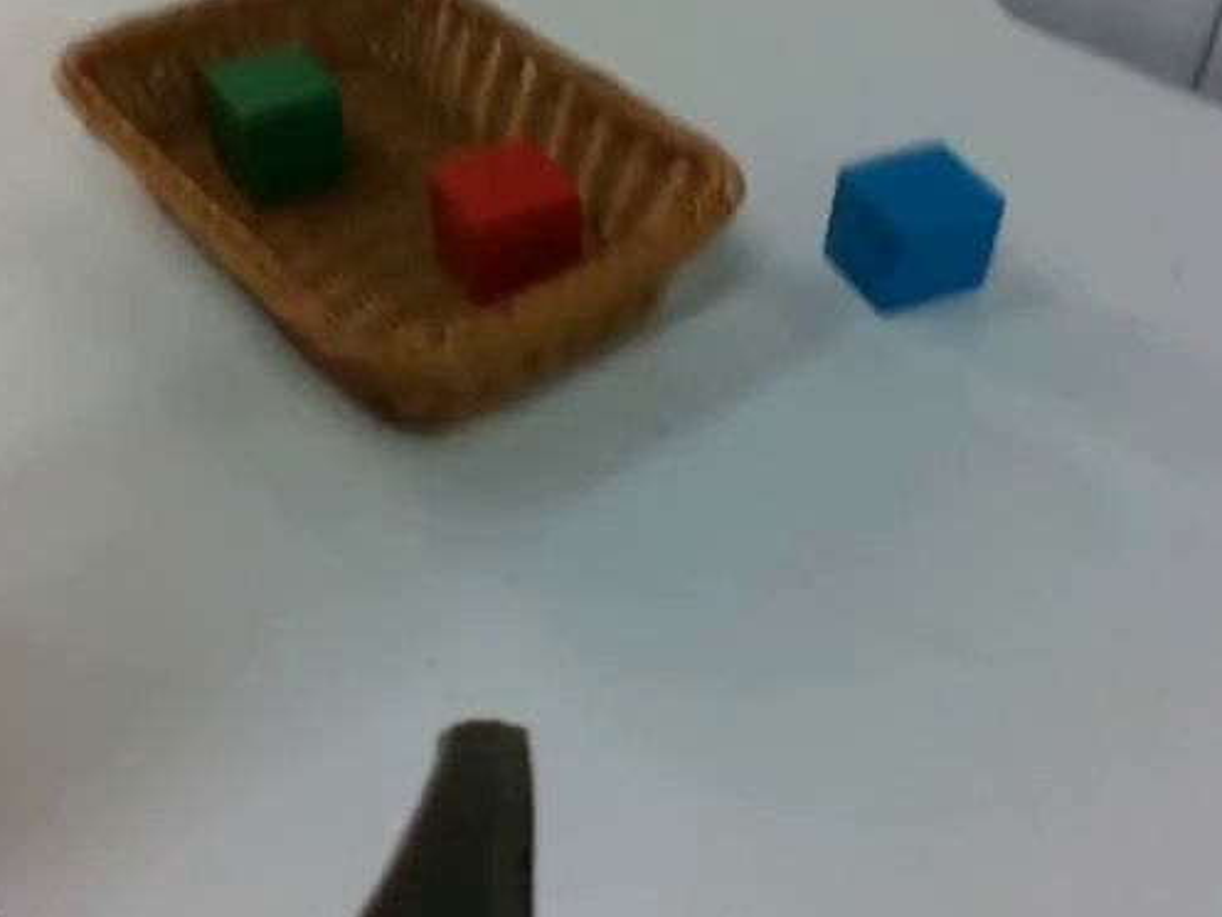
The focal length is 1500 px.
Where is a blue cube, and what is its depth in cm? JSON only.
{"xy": [912, 223], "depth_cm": 60.6}
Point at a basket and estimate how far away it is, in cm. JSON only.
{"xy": [412, 388], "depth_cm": 56.2}
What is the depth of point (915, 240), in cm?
60.6
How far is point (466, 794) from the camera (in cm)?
10.1
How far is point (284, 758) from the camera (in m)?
0.492
